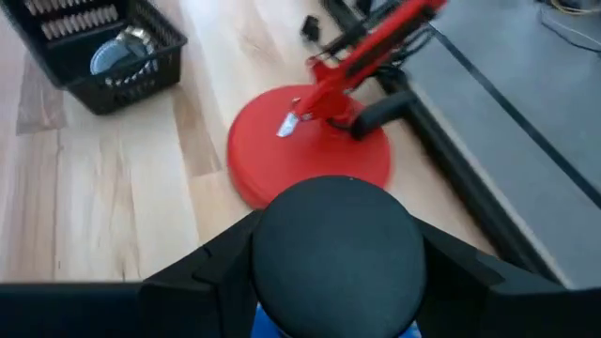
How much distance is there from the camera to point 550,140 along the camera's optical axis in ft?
5.337

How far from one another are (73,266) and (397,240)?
23.5 centimetres

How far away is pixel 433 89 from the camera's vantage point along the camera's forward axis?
176.2 centimetres

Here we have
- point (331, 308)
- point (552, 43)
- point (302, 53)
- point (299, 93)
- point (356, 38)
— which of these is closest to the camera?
point (331, 308)

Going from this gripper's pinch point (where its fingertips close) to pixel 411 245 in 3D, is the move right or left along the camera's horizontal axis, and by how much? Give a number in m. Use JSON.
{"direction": "right", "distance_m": 0.017}

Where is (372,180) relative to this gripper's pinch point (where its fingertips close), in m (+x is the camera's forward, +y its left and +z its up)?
(0.141, -0.048, 0.010)

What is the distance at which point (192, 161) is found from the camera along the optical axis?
27.1cm

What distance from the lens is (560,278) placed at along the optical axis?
0.231 metres

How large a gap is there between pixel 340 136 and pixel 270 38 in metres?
0.189

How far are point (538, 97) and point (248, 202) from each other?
2.197 metres

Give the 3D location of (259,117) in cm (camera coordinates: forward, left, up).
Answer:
(27.3, 3.6, 4.7)

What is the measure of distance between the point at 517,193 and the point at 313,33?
1486 mm

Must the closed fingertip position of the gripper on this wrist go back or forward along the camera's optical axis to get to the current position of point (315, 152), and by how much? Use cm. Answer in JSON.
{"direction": "forward", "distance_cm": 14.9}

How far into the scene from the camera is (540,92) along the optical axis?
72.52 inches

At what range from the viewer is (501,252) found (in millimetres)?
251

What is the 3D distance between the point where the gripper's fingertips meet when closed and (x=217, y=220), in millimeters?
157

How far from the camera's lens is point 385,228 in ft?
0.260

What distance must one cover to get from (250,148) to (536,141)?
1887 mm

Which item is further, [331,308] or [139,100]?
[139,100]

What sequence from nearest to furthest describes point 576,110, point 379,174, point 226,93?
point 379,174
point 226,93
point 576,110

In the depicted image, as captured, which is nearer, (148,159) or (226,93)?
(148,159)

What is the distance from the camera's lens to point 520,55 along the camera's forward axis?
2044 millimetres

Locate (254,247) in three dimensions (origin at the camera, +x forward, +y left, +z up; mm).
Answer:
(79, 12, -20)

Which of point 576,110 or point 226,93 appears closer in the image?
point 226,93

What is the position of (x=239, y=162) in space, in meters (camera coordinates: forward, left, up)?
(0.247, 0.049, 0.006)

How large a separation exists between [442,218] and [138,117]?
29.4 cm

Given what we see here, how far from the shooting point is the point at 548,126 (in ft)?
5.528
